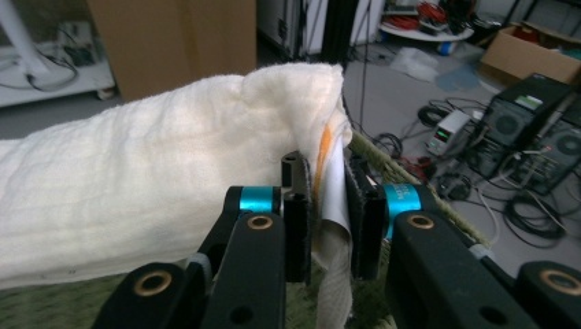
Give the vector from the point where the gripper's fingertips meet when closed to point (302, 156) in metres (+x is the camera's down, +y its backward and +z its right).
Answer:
(-0.011, -0.006, -0.004)

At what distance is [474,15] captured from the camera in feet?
8.313

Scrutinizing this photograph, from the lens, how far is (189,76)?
5.031 feet

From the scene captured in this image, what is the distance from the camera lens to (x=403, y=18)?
238.6 cm

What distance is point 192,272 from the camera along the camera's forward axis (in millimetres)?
60

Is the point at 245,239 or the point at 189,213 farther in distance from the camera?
the point at 189,213

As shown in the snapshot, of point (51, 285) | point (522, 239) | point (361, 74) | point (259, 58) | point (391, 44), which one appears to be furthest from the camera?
point (391, 44)

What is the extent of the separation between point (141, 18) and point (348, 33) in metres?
0.892

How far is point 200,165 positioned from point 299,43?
0.964m

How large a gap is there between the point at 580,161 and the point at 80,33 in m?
2.535

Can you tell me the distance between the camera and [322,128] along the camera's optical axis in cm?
12.1

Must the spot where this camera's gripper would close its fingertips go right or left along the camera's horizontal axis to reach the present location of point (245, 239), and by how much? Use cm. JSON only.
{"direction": "left", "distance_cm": 1.8}

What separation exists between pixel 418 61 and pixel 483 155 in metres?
1.139

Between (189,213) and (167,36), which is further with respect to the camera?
(167,36)

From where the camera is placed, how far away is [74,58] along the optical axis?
5.327ft

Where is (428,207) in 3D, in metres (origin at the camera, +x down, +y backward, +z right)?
(0.011, -0.079, 0.037)

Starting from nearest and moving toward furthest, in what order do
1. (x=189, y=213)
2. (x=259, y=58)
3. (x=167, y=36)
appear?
(x=189, y=213) → (x=167, y=36) → (x=259, y=58)

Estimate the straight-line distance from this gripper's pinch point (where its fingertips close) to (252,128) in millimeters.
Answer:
65

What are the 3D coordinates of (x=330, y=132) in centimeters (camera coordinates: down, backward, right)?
(-1.3, -12.0, 1.7)

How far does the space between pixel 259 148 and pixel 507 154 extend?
4.650ft

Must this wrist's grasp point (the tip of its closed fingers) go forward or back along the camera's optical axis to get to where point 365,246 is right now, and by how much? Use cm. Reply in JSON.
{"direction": "back", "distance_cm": 3.0}

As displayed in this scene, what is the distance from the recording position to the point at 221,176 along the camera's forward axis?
16.5 centimetres

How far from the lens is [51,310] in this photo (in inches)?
9.77

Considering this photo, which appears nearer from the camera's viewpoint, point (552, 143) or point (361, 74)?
point (552, 143)

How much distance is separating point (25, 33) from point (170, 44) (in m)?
0.744

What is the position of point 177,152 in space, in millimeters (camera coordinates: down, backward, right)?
(-7, -171, -64)

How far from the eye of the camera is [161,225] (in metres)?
0.161
